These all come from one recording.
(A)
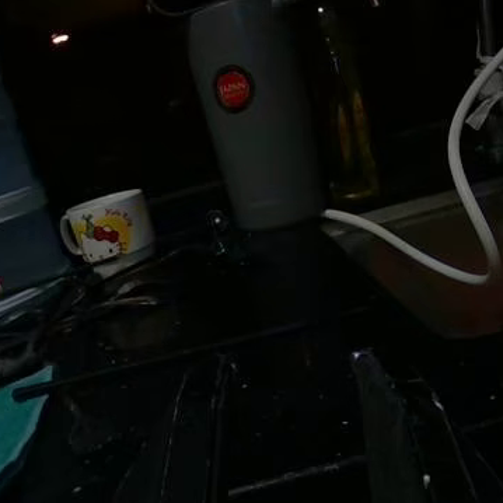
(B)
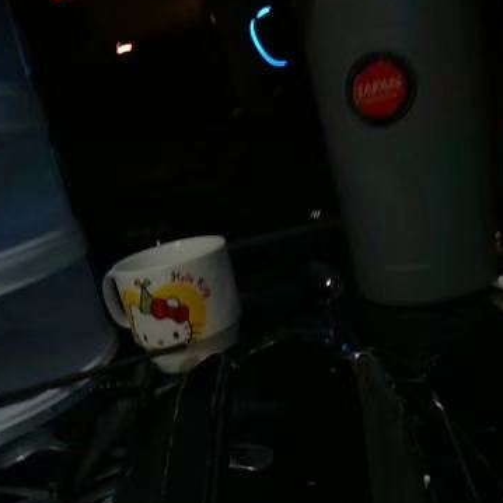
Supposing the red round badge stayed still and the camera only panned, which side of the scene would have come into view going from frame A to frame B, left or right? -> left
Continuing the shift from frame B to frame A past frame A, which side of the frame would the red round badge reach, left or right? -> left
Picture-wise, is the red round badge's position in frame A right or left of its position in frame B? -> left
